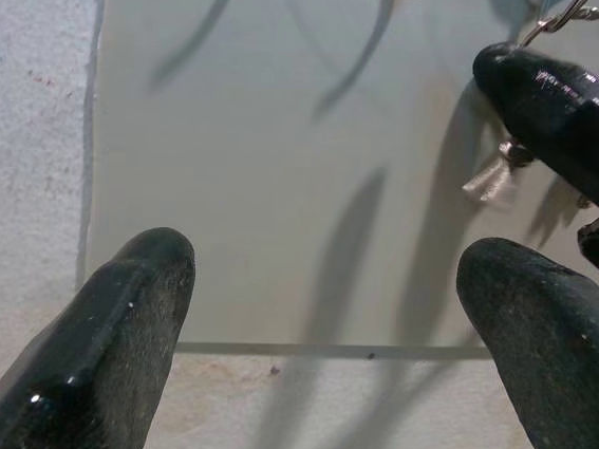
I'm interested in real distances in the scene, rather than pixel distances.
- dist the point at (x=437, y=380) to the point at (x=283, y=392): 9.0 centimeters
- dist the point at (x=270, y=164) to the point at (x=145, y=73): 5.7 centimeters
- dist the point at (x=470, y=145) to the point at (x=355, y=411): 15.4 centimeters
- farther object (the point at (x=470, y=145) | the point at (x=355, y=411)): the point at (x=355, y=411)
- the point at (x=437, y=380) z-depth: 24.5 centimeters
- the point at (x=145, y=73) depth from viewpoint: 15.3 centimeters
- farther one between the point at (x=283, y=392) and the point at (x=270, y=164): the point at (x=283, y=392)
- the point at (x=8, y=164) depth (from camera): 15.4 centimeters
